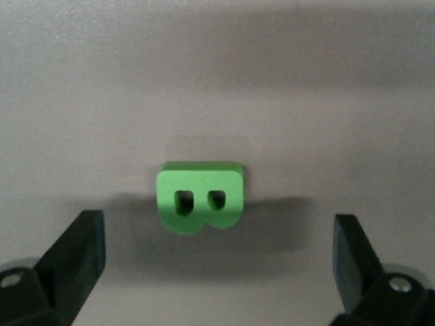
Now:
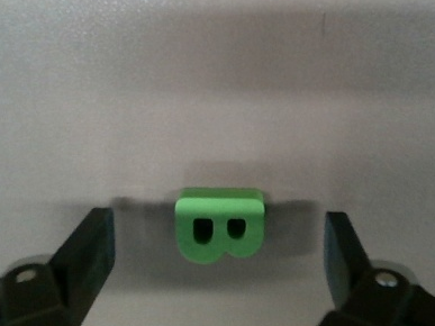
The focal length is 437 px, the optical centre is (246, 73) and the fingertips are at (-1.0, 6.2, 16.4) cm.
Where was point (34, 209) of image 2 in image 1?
[26, 205]
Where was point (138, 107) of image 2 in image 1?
[131, 104]
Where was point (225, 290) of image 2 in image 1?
[220, 282]
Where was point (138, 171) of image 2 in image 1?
[132, 166]
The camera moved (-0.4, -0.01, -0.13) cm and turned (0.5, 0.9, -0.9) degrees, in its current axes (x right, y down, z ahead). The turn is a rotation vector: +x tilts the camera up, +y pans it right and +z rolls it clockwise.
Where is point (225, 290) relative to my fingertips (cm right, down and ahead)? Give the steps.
Match in image 1: (220, 282)
Lens distortion: small, but the point shifts too little to triangulate reliably
Depth ≈ 16.4 cm
Right of the camera = (x - centre x) · depth / focal length = (225 - 246) · 16.4 / 437 = -0.8 cm
Down from the camera = (y - centre y) · depth / focal length = (290 - 73) · 16.4 / 437 = 8.1 cm
Offset = (right, down, depth) - fingertips = (-0.8, 8.1, 16.4) - (-1.0, 6.2, 16.4) = (0.2, 1.9, 0.0) cm
If I closed now, would that point be between the fingertips? no
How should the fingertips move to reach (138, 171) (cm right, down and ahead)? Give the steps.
Match in image 1: (132, 166)
Lens distortion: small, but the point shifts too little to triangulate reliably
Depth ≈ 15.7 cm
Right of the camera = (x - centre x) · depth / focal length = (138 - 246) · 15.7 / 437 = -3.9 cm
Down from the camera = (y - centre y) · depth / focal length = (171 - 73) · 15.7 / 437 = 3.5 cm
Offset = (right, down, depth) - fingertips = (-3.9, 3.5, 15.7) - (-1.0, 6.2, 16.4) = (-2.9, -2.7, -0.7) cm
If I closed now, would that point be between the fingertips? no
